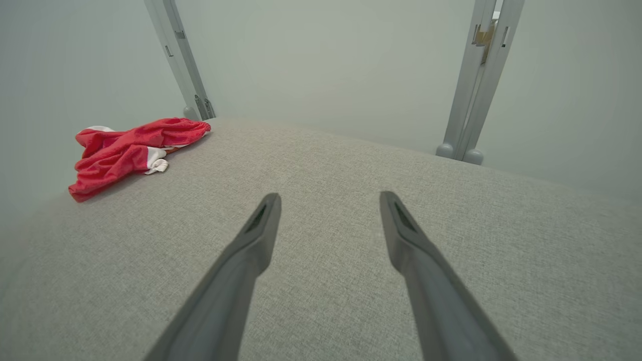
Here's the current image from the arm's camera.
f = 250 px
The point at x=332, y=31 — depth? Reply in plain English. Roughly 24.9 in from the viewpoint.
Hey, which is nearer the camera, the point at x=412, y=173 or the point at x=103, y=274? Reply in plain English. The nearer one is the point at x=103, y=274.
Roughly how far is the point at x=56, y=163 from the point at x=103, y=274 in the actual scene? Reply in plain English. 28.0 in or so.
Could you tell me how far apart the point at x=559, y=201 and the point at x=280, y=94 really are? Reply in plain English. My estimate is 30.5 in.
